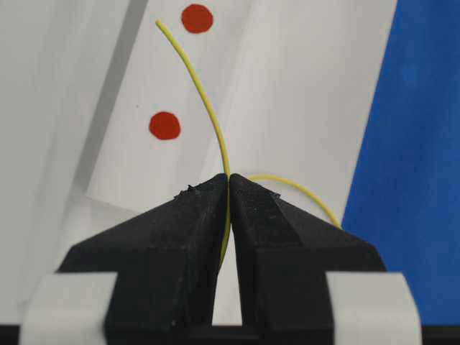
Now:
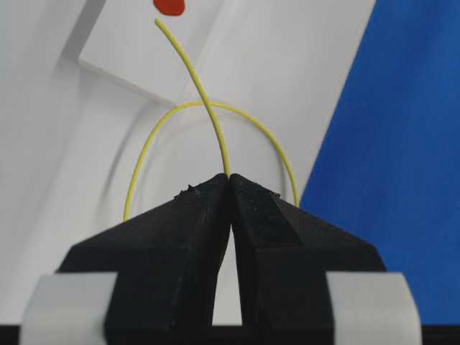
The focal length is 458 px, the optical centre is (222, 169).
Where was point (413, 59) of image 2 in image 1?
[430, 122]
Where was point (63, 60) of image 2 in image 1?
[73, 194]
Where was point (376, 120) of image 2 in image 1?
[396, 194]
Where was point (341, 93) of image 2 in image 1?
[356, 172]
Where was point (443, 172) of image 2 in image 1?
out of view
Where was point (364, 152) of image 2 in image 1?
[388, 229]
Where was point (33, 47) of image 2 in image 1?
[44, 187]
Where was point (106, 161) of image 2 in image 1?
hidden
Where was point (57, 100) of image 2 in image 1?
[73, 234]
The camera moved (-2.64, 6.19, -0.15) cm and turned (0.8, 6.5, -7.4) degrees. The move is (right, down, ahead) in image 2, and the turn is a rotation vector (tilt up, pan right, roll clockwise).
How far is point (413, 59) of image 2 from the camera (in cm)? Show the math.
In image 1: (430, 122)
Lens distortion: small
Without the rotation = (430, 122) rotated by (-0.8, -6.5, 7.4) degrees = (374, 153)
Disparity in y = 153 - 59 = 94 px
Pixels from centre = 153 - 169 = -16 px
Depth = (focal length * move down - pixels from centre * move ahead) / disparity = (458 * 6.19 - (-16) * (-0.15)) / 94 = (2835.02 - 2.4) / 94 = 2832.62 / 94 = 30.1 cm
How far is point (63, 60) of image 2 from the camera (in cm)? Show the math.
In image 1: (73, 194)
Lens distortion: small
Without the rotation = (73, 194) rotated by (-0.8, -6.5, 7.4) degrees = (11, 178)
Disparity in y = 178 - 60 = 118 px
Pixels from centre = 178 - 169 = 9 px
Depth = (focal length * move down - pixels from centre * move ahead) / disparity = (458 * 6.19 - 9 * (-0.15)) / 118 = (2835.02 - (-1.35)) / 118 = 2836.37 / 118 = 24.0 cm
